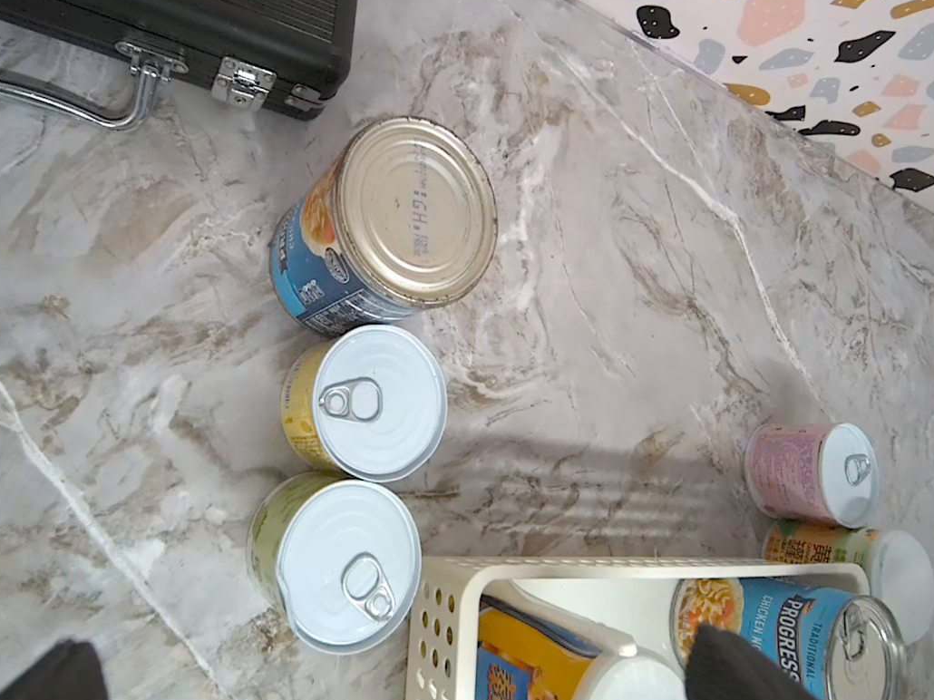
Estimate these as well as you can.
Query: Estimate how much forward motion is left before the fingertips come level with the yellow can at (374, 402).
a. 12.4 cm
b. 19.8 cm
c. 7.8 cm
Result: b
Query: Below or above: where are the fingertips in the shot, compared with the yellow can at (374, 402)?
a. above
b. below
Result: b
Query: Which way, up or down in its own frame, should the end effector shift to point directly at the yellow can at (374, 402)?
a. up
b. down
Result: b
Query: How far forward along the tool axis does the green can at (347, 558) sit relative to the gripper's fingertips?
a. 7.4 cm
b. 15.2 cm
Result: b
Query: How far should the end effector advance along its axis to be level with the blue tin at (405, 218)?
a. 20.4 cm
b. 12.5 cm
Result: a
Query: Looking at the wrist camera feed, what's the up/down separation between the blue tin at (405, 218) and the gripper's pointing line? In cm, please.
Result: 0.2 cm up
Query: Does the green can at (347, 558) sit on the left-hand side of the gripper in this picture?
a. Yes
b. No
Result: a
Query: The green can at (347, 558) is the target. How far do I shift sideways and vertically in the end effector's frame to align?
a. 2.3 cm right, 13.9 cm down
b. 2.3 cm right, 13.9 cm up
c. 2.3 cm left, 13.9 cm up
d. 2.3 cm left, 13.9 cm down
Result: d
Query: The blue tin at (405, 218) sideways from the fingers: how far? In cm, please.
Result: 0.4 cm right
